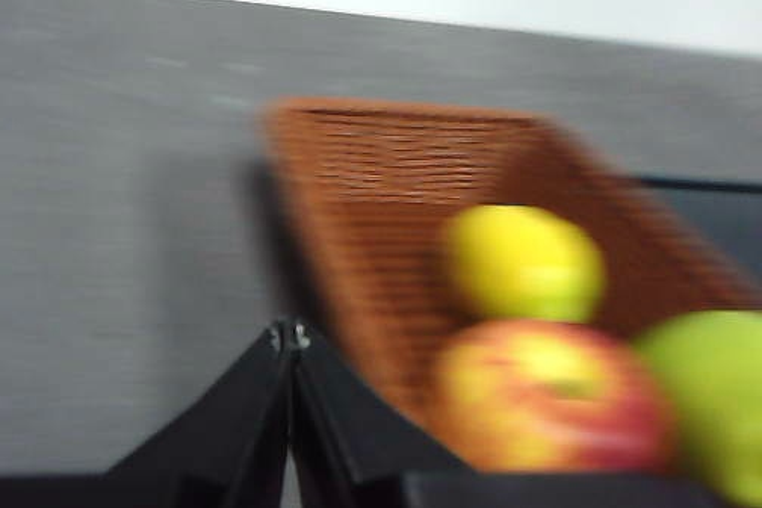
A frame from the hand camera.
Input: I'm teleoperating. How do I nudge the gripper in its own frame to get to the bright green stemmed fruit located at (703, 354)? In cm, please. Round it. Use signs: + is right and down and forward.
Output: (15, 6, 10)
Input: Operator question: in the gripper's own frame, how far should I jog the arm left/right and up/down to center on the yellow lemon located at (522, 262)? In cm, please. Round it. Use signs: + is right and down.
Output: (10, 6)
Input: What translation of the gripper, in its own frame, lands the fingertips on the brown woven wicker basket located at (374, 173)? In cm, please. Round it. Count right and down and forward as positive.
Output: (5, 6, 29)
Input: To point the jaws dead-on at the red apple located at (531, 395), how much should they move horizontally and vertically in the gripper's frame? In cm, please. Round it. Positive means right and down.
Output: (7, 6)
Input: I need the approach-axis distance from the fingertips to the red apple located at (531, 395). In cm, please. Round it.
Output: 7
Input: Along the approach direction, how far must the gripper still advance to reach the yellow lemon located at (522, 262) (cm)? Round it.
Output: 16
